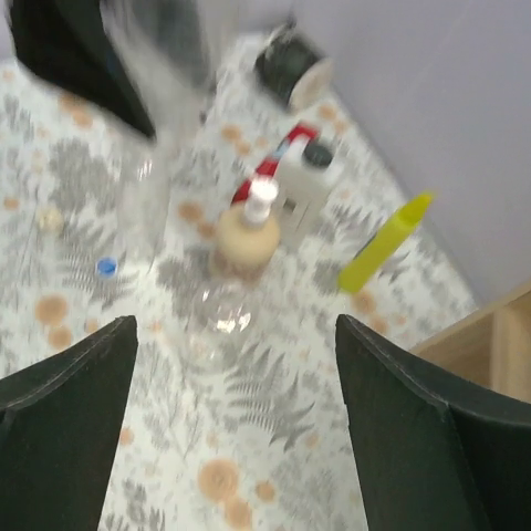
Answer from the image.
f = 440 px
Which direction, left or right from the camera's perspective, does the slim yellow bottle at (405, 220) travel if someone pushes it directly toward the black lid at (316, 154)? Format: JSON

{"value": "left"}

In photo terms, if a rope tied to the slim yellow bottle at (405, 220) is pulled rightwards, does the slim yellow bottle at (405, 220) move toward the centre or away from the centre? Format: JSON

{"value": "away from the centre"}

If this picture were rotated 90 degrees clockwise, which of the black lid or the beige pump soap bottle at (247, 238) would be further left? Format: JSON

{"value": "the beige pump soap bottle"}

